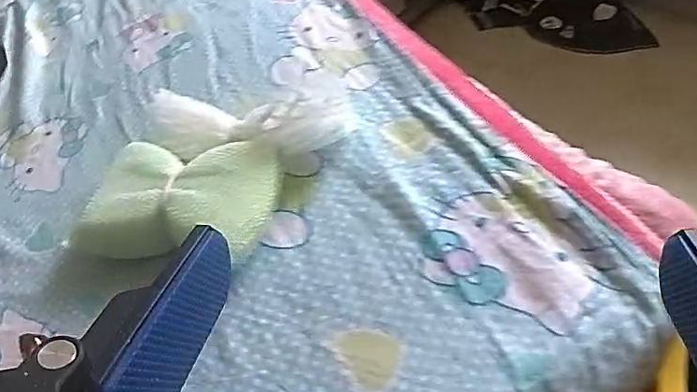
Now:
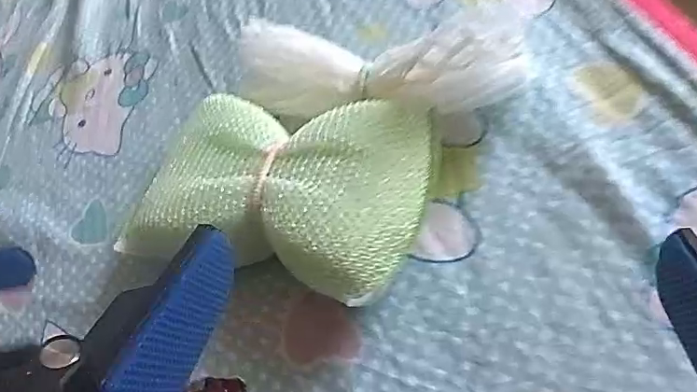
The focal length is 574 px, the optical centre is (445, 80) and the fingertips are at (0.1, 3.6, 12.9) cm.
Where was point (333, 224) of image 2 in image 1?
[211, 214]
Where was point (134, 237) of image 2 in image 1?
[75, 237]
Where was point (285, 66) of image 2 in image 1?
[184, 123]
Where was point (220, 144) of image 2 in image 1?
[137, 172]
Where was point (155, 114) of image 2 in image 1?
[88, 162]
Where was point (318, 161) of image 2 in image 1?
[203, 178]
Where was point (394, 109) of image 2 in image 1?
[254, 146]
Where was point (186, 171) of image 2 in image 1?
[113, 190]
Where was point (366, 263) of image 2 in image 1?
[231, 237]
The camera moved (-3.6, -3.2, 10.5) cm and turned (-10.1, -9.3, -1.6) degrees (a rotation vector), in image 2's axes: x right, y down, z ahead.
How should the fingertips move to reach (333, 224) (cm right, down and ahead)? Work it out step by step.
Match in image 1: (211, 214)
Lens distortion: too large to triangulate
Estimated depth ≈ 18.3 cm
Right of the camera ≈ -3.7 cm
Down from the camera ≈ 4.7 cm
From the fingertips = (right, down, depth) − fingertips = (-3.7, 4.7, 18.3) − (0.1, 3.6, 12.9) = (-3.8, 1.1, 5.4) cm
Is that point where the fingertips would close? no
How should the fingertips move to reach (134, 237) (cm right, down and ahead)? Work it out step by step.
Match in image 1: (75, 237)
Lens distortion: too large to triangulate
Estimated depth ≈ 20.6 cm
Right of the camera ≈ -12.8 cm
Down from the camera ≈ 6.5 cm
From the fingertips = (right, down, depth) − fingertips = (-12.8, 6.5, 20.6) − (0.1, 3.6, 12.9) = (-12.9, 2.9, 7.7) cm
Is that point where the fingertips would close? no
